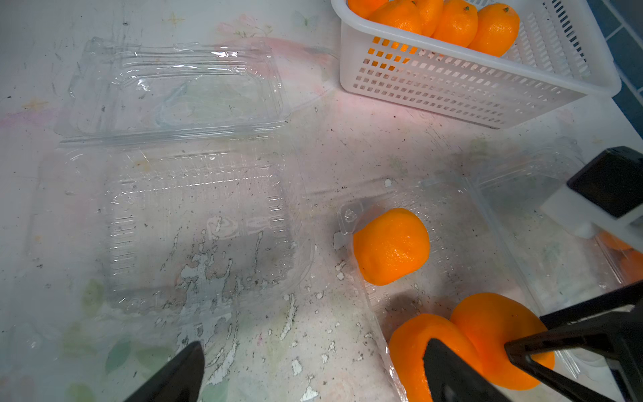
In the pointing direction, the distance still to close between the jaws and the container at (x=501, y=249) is 178 millimetres.
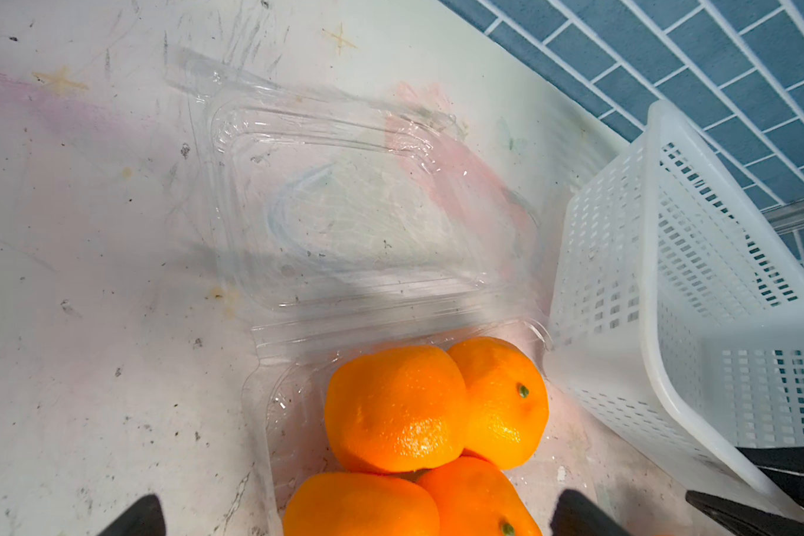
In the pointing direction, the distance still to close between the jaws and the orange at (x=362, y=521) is 37 millimetres.
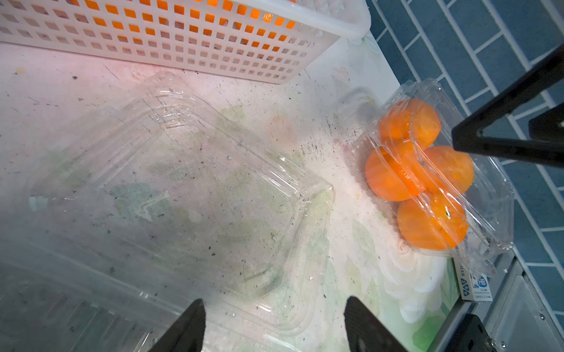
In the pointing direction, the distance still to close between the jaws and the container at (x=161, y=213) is 78 millimetres.
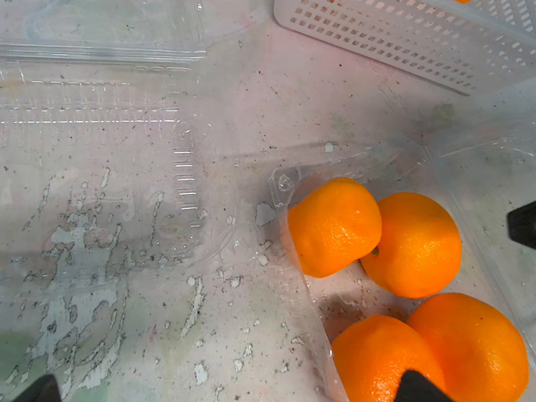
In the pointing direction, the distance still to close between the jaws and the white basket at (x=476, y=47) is 308 millimetres.
